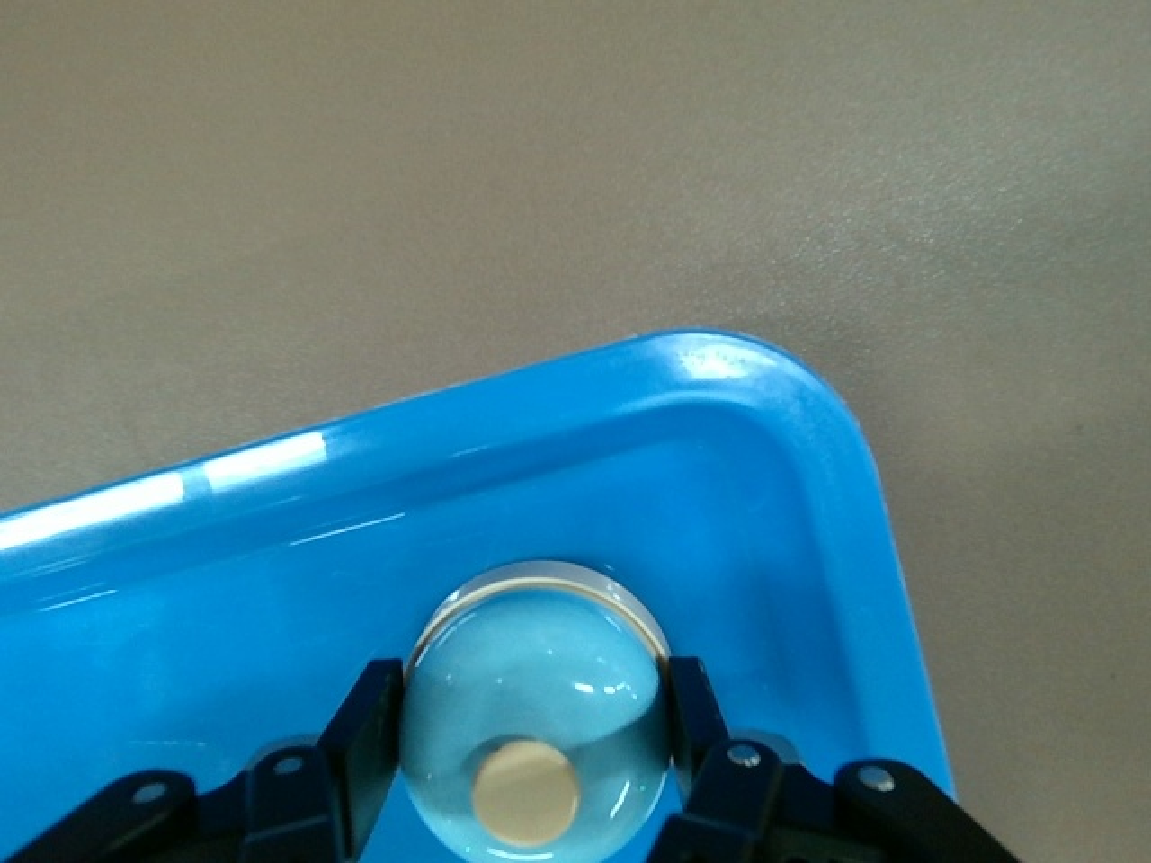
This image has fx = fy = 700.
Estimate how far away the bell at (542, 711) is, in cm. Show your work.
Physical size ≈ 5.3 cm
Edge pixels: (401, 711), (666, 711)
Size in the image = 666 − 401 = 265 px
Distance = focal length × physical size ÷ size in the image = 700 × 5.3 ÷ 265 = 14.0 cm
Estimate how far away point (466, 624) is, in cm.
14.2
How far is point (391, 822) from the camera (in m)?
0.175
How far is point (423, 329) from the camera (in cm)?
16.7
